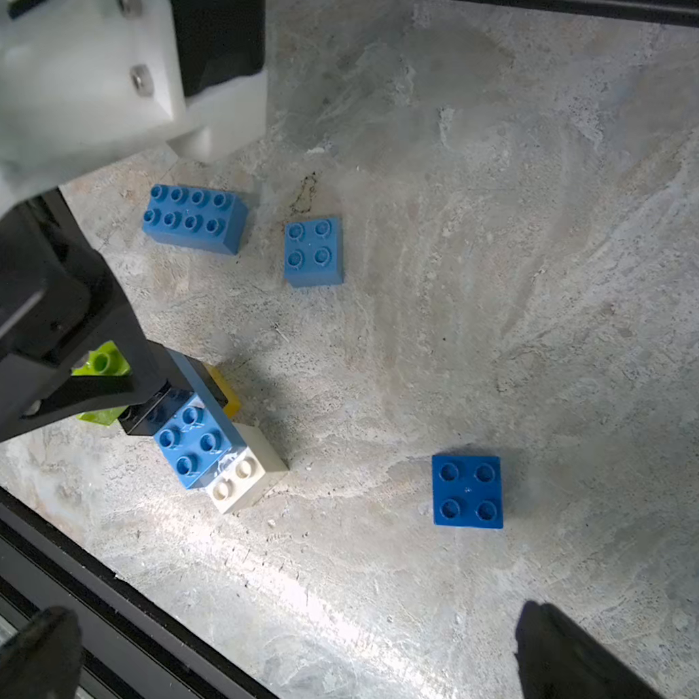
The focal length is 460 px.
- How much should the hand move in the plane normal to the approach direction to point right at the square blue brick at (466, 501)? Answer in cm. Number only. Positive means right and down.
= [8.4, 6.6]
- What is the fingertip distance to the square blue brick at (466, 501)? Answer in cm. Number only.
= 15.5
